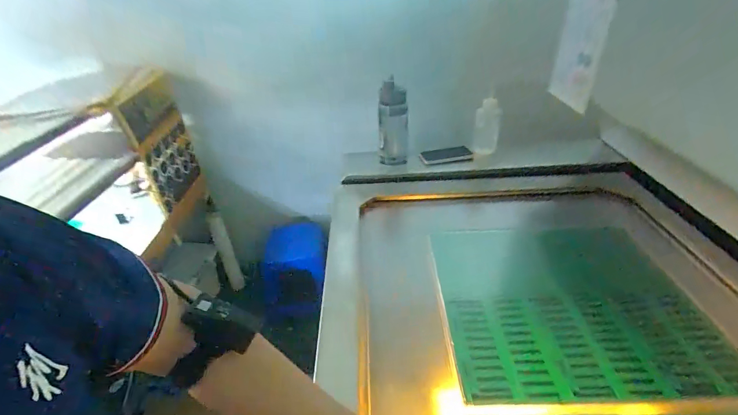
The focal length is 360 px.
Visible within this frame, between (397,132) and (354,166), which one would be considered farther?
(354,166)

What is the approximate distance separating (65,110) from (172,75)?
1.078 feet

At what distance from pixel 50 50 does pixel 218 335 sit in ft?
4.245

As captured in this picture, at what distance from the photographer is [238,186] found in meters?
1.706

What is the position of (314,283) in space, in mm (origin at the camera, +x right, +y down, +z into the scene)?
(-255, 352, 1674)

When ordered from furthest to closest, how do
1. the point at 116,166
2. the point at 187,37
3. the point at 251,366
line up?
the point at 116,166, the point at 187,37, the point at 251,366

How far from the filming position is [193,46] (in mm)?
1101

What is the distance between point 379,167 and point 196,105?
0.769 m

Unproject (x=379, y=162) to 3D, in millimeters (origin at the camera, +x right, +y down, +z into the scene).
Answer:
(32, -144, 1143)

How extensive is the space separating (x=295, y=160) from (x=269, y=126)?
0.663 feet

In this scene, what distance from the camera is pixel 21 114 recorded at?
40.08 inches

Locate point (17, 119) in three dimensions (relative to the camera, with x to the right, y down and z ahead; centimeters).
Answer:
(-99.3, -24.8, 101.5)

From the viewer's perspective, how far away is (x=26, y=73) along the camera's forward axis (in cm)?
104.9

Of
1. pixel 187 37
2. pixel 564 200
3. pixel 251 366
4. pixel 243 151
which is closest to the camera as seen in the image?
pixel 251 366

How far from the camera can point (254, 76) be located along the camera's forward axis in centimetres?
112.8

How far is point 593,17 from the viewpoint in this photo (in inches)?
33.21

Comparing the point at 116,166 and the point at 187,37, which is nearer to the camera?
the point at 187,37

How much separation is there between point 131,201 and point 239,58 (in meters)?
0.834

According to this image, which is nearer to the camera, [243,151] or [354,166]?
[354,166]

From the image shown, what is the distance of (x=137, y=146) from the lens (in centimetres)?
127.3

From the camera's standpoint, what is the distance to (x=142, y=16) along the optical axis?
3.573 ft

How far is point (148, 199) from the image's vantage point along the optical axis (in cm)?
147.3

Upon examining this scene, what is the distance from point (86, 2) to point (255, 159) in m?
0.724
